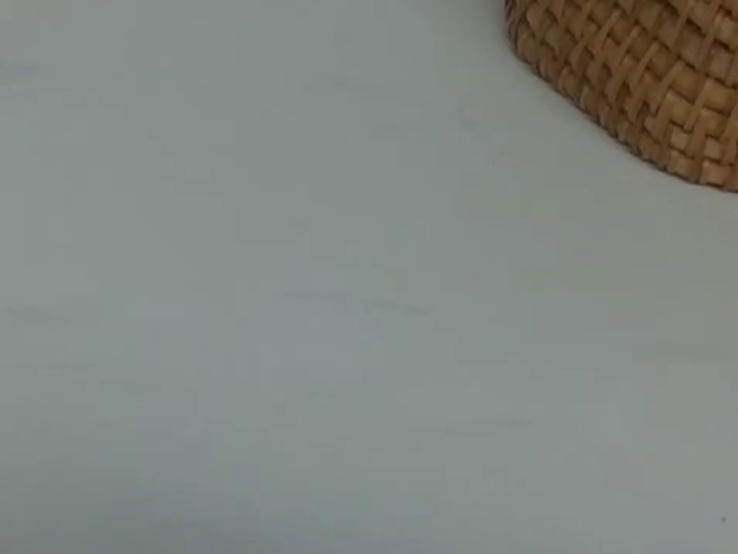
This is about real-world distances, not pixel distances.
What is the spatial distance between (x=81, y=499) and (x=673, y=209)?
164mm

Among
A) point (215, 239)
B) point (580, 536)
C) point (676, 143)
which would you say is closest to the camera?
point (580, 536)

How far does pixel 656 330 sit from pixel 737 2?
7.4 cm

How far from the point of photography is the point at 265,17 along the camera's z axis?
13.86 inches

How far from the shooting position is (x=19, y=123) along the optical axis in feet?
0.999

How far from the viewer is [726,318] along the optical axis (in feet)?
1.021

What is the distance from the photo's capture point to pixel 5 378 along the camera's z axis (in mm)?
254

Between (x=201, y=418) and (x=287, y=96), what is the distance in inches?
4.02

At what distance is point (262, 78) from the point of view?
0.334 metres

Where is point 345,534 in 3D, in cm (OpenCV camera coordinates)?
(-0.4, 4.6, 24.6)

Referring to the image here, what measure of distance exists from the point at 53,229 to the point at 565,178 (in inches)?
4.82

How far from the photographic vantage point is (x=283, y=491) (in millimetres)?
250

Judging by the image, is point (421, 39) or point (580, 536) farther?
point (421, 39)

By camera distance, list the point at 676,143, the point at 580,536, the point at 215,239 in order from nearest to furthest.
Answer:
the point at 580,536
the point at 215,239
the point at 676,143

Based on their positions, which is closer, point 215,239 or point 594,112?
point 215,239

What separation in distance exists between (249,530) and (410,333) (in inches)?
2.41

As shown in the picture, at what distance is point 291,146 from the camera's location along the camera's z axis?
1.047 feet

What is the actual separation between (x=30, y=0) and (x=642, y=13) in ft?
0.475

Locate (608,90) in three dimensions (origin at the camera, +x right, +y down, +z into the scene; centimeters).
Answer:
(5.8, -4.5, 34.2)

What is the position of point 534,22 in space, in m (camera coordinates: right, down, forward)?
(0.042, -0.065, 0.358)

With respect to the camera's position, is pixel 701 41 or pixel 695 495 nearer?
pixel 695 495

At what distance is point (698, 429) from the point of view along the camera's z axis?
0.284 metres

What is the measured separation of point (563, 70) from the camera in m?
0.352
